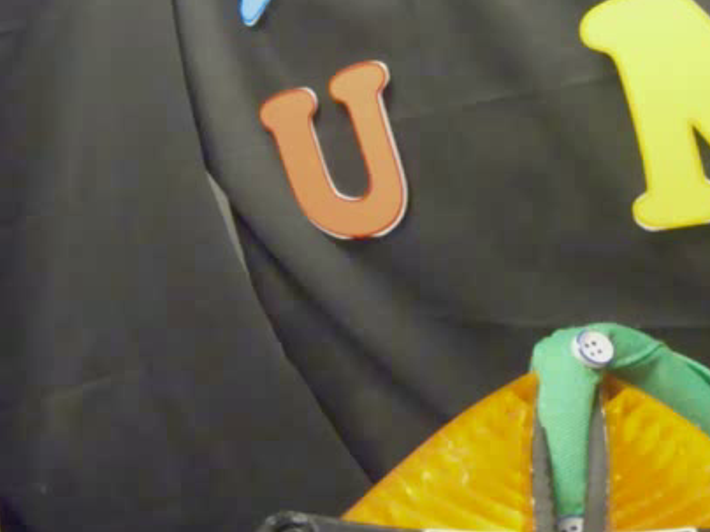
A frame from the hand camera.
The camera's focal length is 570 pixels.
By my estimate, the point at column 294, row 97 is ninety-three centimetres from the camera.
The camera depth at the point at column 111, row 297 is ninety centimetres.
Measured point to point, the point at column 695, row 306 and the point at column 294, row 97 are seventy-two centimetres apart.
The distance between the camera and the point at column 522, row 318 comes out to seventy-nine centimetres.
In camera coordinates, the point at column 271, row 192 has a depth of one hundred four centimetres.
In this image, the depth of the point at column 257, row 215 is roughly one hundred seven centimetres.
The estimated depth of the point at column 542, row 466 from the camera is ten centimetres.
